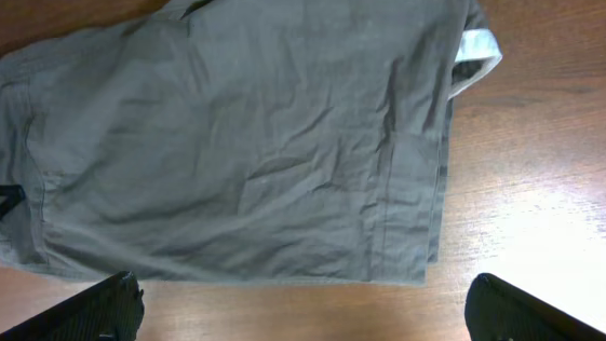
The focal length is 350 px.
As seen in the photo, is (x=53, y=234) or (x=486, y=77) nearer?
(x=486, y=77)

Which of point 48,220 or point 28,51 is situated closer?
point 28,51

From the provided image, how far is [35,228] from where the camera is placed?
1.326 ft

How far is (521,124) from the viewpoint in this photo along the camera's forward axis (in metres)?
0.327

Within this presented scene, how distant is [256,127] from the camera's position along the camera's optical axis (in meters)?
0.356

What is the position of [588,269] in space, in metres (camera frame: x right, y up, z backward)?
(0.286, -0.099, -0.350)

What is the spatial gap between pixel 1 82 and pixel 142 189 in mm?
193

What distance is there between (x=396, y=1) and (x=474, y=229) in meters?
0.234

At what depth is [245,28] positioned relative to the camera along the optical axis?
1.083ft

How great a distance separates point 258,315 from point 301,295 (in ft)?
0.194

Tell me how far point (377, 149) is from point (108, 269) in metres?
0.333

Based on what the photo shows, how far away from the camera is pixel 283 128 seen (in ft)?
1.157

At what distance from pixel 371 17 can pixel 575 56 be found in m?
0.186

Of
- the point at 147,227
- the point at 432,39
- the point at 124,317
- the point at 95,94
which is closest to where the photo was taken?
the point at 124,317

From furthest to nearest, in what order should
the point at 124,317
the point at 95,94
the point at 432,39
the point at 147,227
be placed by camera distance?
1. the point at 147,227
2. the point at 95,94
3. the point at 432,39
4. the point at 124,317

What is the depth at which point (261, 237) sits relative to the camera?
1.255 feet

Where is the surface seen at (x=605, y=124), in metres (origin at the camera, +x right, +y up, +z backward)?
(0.278, 0.042, -0.317)

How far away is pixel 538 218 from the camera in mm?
344

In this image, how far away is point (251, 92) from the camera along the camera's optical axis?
35.0 centimetres

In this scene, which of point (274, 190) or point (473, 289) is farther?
point (274, 190)

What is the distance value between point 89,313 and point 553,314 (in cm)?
9.4

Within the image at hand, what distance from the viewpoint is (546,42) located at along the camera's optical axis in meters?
0.308

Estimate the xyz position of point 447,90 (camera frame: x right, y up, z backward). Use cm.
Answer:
(13.2, 7.3, -31.7)
